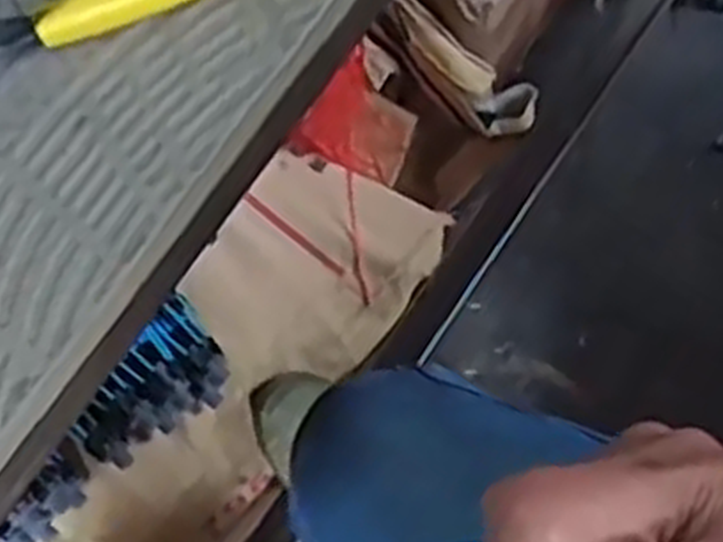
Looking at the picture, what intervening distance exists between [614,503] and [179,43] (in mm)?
198

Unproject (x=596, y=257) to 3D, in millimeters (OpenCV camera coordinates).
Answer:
(225, -12, 1095)

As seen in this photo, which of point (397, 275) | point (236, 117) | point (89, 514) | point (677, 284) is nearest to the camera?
point (236, 117)

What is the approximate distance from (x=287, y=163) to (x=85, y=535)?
13.47 inches

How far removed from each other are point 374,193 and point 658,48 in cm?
37.6

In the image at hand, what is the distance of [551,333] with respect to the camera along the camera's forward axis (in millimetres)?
1073

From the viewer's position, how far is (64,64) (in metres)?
0.346

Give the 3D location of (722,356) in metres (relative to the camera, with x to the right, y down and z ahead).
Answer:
(0.335, 0.080, 1.054)

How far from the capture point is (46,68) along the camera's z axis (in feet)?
1.133

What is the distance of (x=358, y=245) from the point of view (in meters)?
0.956

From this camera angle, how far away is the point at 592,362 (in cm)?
106.8

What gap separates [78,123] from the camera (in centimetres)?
34.2

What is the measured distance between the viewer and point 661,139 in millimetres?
1153

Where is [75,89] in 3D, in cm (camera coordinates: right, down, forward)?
(-8.3, -5.3, 34.5)

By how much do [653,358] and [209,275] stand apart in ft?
1.397

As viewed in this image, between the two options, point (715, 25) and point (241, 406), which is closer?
point (241, 406)

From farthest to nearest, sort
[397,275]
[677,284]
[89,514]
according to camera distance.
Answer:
1. [677,284]
2. [397,275]
3. [89,514]

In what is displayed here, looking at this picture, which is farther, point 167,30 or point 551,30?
point 551,30

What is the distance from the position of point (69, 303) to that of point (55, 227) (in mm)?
23

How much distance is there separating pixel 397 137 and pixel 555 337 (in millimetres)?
238

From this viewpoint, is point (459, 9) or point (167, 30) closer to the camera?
point (167, 30)

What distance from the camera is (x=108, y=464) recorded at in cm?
85.1

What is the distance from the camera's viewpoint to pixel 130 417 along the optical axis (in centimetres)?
82.4
